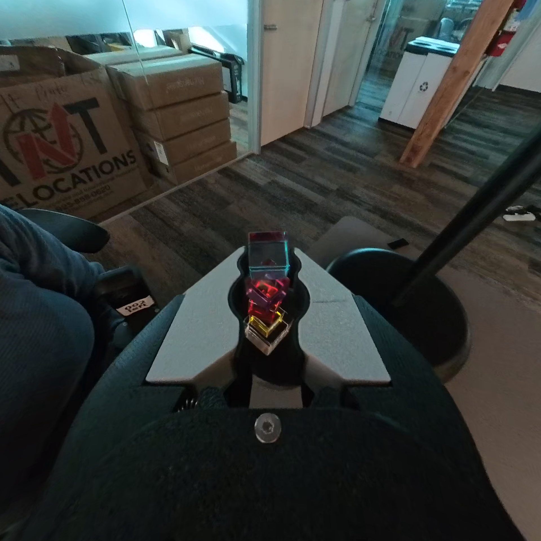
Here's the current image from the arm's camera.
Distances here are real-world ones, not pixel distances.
The Euclidean distance from the spot at (305, 115) to the spot at (44, 341) measures 3.3m.
The depth of the spot at (147, 34) is 2.5m.
In the depth comparison of the spot at (65, 325) and the spot at (305, 115), the closer one is the spot at (65, 325).
The spot at (44, 341) appears at a camera distance of 0.3m.
Seen from the camera, the spot at (381, 76) lies at a depth of 4.1m.
As the crow flies, the spot at (366, 167) to the spot at (401, 363) is 2.7m.
